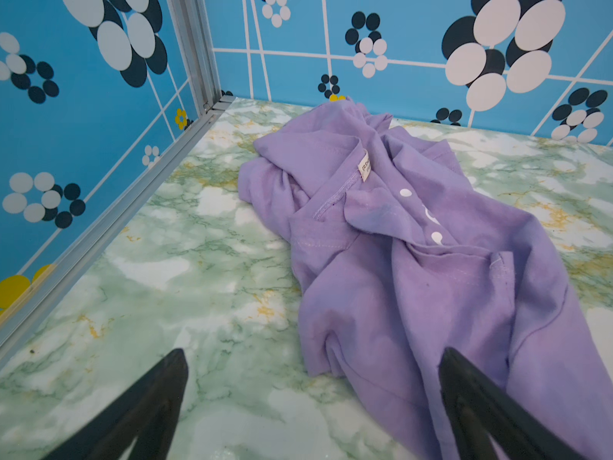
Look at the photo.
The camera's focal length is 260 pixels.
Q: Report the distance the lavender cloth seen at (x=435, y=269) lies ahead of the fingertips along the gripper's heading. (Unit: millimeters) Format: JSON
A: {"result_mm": 86}
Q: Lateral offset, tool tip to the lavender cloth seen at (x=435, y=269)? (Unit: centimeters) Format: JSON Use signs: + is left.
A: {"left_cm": -9.1}
